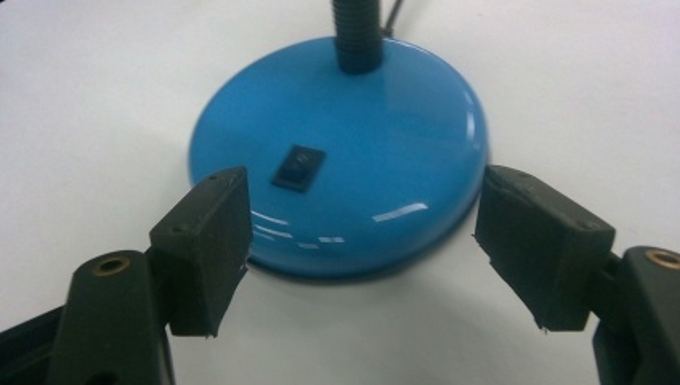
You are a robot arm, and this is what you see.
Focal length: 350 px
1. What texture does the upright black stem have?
Ribbed, with horizontal rings
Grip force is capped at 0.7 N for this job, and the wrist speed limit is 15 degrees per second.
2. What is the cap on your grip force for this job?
Your grip force is capped at 0.7 N.
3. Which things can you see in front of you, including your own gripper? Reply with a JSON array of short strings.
["round blue lamp base", "black switch", "black ribbed neck", "cord", "white surface", "gripper fingers"]
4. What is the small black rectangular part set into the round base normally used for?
It is normally used to turn the device on and off.
5. Is the spot at pixel (571,265) more remote from the camera than the spot at pixel (116,113)?
Nope.
6. Give the depth of the spot at pixel (651,151) relative to the camera. Roughly is fine.
Around 16 centimetres.
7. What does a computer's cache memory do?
It keeps frequently used data close to the processor so that it can be reached faster.
8. Is the black gooseneck @ (358,37) out past 20 centimetres from the camera?
Nope.
9. Estimate how far from the lens the small black switch @ (297,167) is. Roughly is fine.
Around 14 centimetres.
